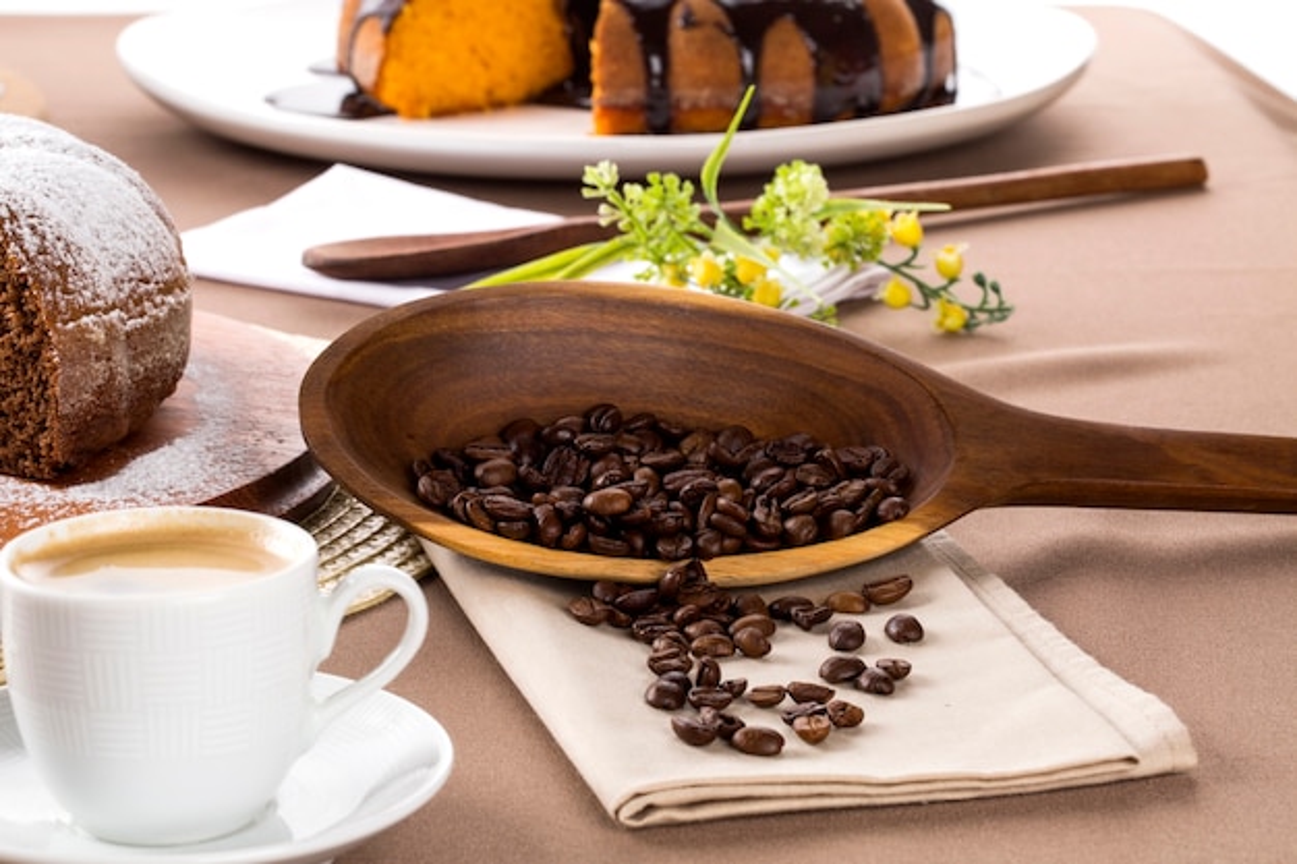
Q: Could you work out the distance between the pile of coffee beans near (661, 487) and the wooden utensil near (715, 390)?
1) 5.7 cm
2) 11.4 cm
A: 1
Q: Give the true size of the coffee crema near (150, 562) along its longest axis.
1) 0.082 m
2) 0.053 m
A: 2
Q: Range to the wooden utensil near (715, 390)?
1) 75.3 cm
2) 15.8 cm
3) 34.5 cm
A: 1
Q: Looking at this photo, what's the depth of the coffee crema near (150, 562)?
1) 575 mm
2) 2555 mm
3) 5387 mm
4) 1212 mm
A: 1
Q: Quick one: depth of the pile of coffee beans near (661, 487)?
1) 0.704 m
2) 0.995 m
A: 1
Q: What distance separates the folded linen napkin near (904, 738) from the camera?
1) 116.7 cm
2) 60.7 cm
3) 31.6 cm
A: 2
